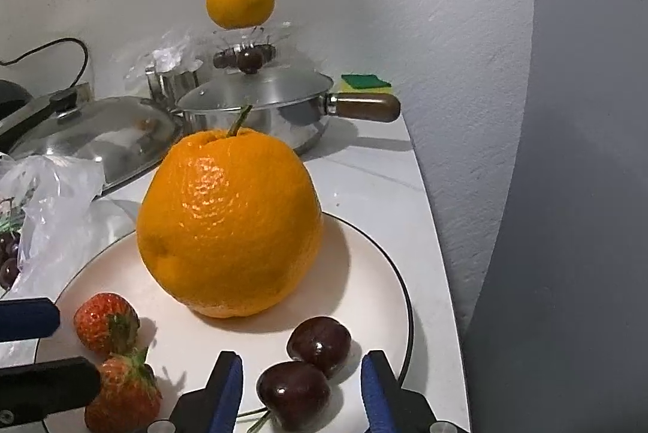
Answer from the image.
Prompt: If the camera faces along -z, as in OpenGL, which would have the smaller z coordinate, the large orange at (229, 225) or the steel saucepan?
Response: The steel saucepan

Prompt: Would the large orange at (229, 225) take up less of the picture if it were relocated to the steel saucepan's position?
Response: Yes

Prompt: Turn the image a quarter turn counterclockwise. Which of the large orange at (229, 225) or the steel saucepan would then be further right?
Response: The large orange

